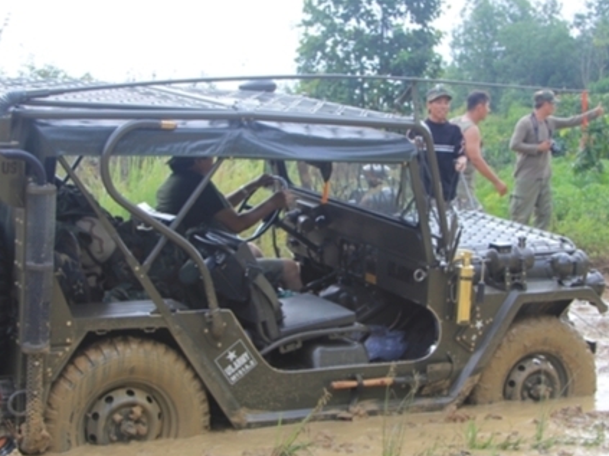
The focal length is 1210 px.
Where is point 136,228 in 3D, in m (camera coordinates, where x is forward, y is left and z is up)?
(5.85, 0.81, 0.00)

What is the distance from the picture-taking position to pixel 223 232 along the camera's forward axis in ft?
19.3

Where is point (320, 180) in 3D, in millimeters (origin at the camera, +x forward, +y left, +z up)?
(6658, -87, 262)

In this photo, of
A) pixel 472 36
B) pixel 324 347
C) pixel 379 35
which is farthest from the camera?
pixel 472 36

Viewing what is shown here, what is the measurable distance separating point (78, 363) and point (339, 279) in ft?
6.62

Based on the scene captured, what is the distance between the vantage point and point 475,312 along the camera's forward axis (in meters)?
5.98

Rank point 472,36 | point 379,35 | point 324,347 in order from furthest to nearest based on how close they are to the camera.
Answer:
point 472,36, point 379,35, point 324,347

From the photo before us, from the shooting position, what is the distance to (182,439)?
17.9 feet

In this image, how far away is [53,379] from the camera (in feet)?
16.8

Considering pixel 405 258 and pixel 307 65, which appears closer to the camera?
pixel 405 258

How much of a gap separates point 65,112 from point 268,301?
1.35 metres

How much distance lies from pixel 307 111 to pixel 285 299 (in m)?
1.06

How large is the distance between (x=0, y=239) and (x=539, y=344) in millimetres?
2803

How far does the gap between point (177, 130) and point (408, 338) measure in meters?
1.94

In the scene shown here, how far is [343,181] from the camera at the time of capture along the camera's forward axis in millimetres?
6393

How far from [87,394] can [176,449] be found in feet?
1.55

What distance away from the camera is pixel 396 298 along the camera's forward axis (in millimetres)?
6427

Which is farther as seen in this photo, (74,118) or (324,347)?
(324,347)

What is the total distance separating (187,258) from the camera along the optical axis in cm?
555

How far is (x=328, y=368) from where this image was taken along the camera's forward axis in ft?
18.8

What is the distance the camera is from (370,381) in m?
5.82

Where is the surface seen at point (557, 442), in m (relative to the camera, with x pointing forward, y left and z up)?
(5.67, -1.19, -1.01)

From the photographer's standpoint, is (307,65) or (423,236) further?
(307,65)
